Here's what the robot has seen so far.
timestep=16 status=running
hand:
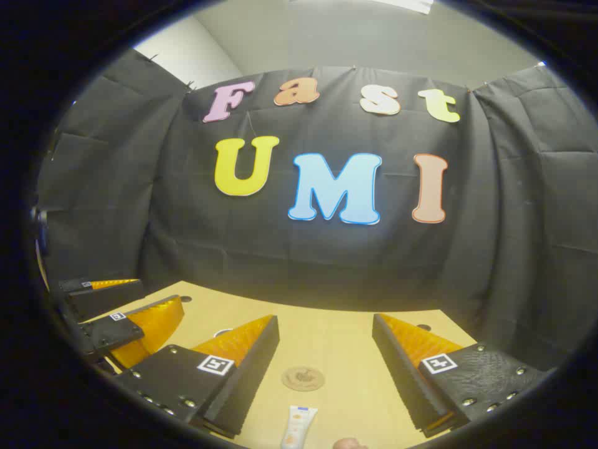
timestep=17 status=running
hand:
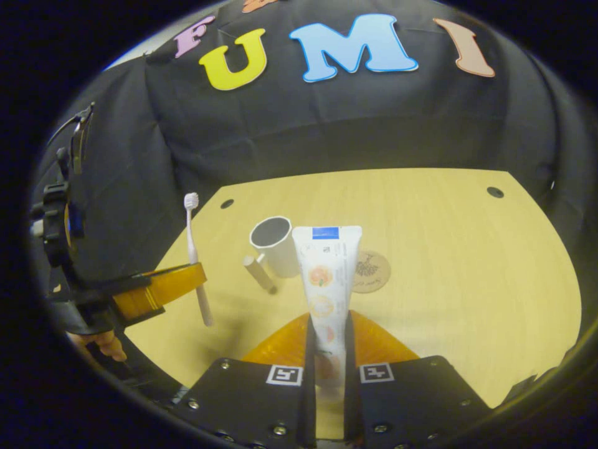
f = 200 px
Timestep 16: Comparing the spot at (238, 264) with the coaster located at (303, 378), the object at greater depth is the spot at (238, 264).
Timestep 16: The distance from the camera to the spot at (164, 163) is 88 cm.
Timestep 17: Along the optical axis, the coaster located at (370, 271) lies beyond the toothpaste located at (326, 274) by 20 cm.
